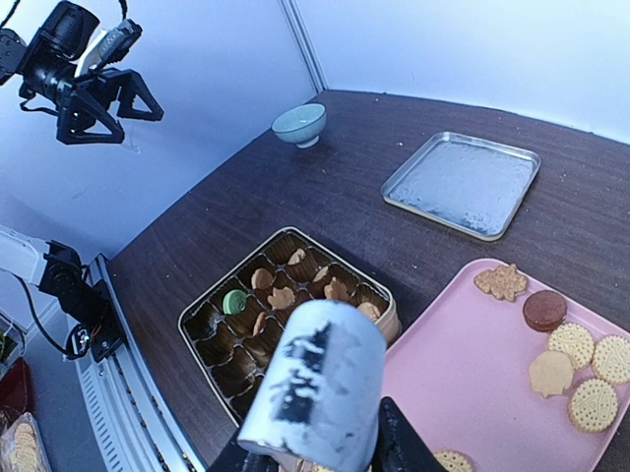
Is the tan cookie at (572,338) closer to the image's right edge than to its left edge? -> yes
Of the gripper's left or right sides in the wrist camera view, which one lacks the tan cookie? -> left
